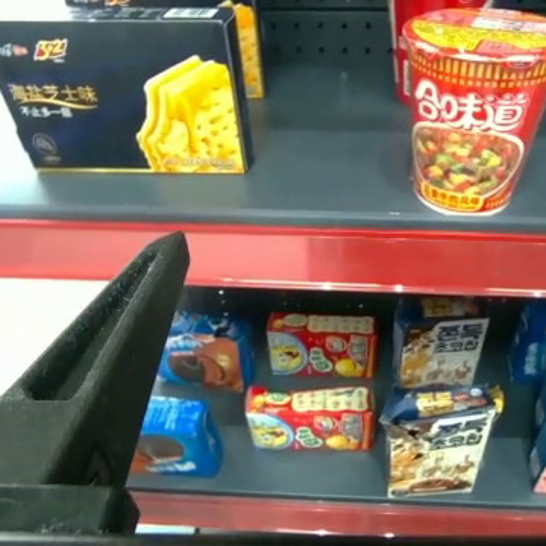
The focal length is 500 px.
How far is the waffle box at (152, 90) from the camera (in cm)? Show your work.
Physical size ≈ 15.0 cm
Endpoints: (0, 90), (244, 90)
Size in pixels = 244 − 0 = 244 px
Depth = focal length × physical size / size in pixels = 500 × 15.0 / 244 = 30.7 cm
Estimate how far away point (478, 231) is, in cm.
29.3
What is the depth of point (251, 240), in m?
0.294
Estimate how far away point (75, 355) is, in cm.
8.7
